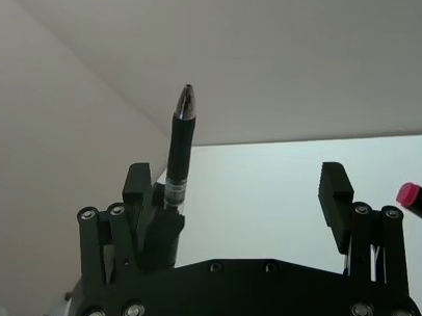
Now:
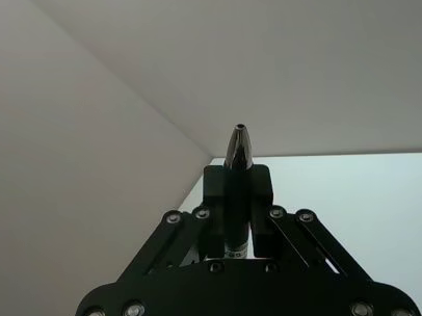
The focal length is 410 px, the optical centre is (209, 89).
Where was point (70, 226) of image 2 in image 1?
[40, 208]
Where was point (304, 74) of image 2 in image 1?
[259, 65]
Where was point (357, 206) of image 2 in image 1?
[304, 184]
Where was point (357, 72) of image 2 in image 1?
[304, 64]
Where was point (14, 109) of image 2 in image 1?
out of view
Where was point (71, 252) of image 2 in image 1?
[41, 233]
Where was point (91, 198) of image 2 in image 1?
[62, 182]
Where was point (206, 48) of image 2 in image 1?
[172, 40]
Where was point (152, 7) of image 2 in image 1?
[122, 0]
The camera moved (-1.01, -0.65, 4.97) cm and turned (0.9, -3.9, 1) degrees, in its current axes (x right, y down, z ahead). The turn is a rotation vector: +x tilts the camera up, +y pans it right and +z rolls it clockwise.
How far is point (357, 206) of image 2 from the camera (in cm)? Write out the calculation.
Same point in image 1: (304, 184)
Lens distortion: small
With the camera's turn undone = (304, 184) rotated by (-0.9, 3.9, -1) degrees = (336, 191)
Parallax in x = 336 - 357 = -21 px
Pixels from centre = 336 - 209 = 127 px
Depth = (focal length * move right - pixels from centre * move ahead) / parallax = (410 * (-1.01) - 127 * 4.97) / (-21) = (-414.1 - 631.19) / (-21) = -1045.29 / (-21) = 49.8 cm
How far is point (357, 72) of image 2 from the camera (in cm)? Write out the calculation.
Same point in image 1: (304, 64)
Lens distortion: small
With the camera's turn undone = (304, 64) rotated by (-0.9, 3.9, -1) degrees = (333, 68)
Parallax in x = 333 - 357 = -24 px
Pixels from centre = 333 - 209 = 124 px
Depth = (focal length * move right - pixels from centre * move ahead) / parallax = (410 * (-1.01) - 124 * 4.97) / (-24) = (-414.1 - 616.28) / (-24) = -1030.38 / (-24) = 42.9 cm
